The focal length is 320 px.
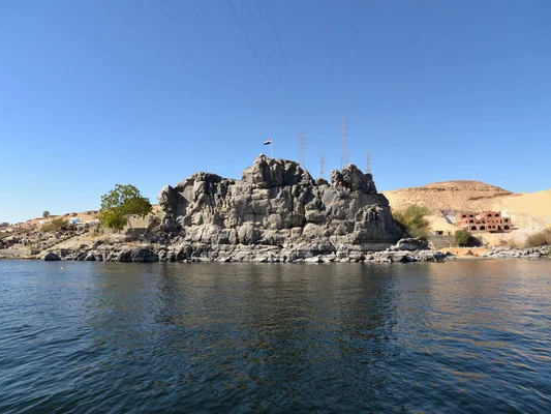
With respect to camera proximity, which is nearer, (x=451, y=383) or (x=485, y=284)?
(x=451, y=383)

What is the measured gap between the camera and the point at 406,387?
11.7 m

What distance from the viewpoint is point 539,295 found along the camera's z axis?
30.2 metres

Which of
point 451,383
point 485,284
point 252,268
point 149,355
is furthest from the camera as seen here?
point 252,268

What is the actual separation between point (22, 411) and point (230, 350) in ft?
26.4

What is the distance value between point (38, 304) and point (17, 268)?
46.6 metres

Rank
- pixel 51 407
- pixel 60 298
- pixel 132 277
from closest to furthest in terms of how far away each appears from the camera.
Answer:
pixel 51 407
pixel 60 298
pixel 132 277

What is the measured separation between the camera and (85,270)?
56833mm

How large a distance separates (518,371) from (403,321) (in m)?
8.13

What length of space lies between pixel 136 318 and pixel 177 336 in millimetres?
5914

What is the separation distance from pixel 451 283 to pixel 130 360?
37273 millimetres

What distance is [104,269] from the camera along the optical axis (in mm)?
58365

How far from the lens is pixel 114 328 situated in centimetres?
1933

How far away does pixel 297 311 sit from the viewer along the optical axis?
23.8 meters

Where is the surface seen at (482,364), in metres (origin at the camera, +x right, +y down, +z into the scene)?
(8.93, 6.83, 13.78)

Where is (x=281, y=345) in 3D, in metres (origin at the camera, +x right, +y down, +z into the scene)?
(0.31, 7.11, 16.26)

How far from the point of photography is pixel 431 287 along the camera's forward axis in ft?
117

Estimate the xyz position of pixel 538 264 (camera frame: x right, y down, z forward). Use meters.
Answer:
(53.22, 11.73, 64.86)

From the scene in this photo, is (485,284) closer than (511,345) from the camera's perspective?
No

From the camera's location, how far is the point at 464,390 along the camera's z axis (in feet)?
37.1

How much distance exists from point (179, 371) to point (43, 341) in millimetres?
9455

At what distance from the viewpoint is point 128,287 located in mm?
36134

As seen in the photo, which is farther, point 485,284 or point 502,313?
point 485,284
